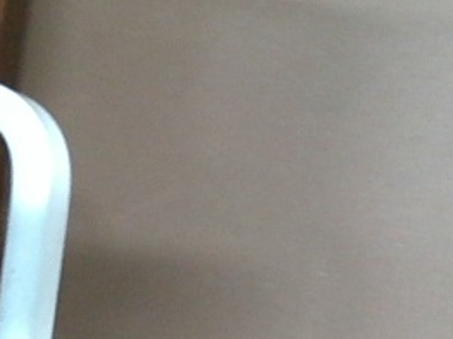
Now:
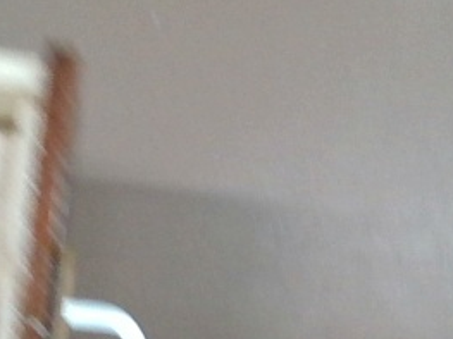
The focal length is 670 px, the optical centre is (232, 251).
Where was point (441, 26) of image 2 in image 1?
out of view
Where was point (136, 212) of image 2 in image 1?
[415, 46]
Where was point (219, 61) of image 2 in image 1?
out of view
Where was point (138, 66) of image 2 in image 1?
out of view
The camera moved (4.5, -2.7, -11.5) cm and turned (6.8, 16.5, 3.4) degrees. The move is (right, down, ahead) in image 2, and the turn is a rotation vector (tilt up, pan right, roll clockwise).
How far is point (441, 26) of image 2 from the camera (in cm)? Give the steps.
Same point in image 1: out of view, so can't triangulate
Depth by eye: about 42.1 cm
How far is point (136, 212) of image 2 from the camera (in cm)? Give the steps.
Same point in image 1: (415, 46)
Lens distortion: small
Corrected for the turn = (415, 46) rotated by (-6.8, -16.5, -3.4) degrees = (206, 132)
Disparity in y = 132 - 212 = -80 px
Pixels from centre = 132 - 251 = -119 px
Depth = (focal length * move down - pixels from centre * move ahead) / disparity = (670 * (-2.7) - (-119) * (-11.5)) / (-80) = (-1809 - 1368.5) / (-80) = -3177.5 / (-80) = 39.7 cm
